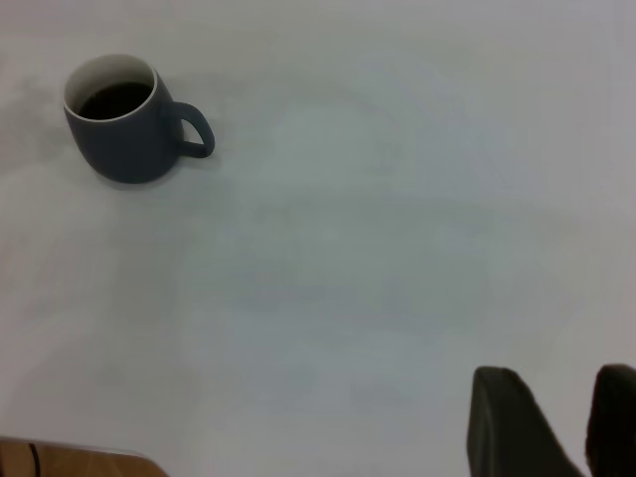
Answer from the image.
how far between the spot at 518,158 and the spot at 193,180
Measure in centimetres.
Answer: approx. 32 cm
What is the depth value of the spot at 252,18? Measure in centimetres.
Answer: approx. 70 cm
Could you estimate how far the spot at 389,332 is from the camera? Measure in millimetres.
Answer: approx. 509 mm
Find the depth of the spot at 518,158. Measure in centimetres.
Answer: approx. 60 cm
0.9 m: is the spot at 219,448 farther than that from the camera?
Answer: no
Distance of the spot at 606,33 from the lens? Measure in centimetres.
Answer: approx. 68 cm
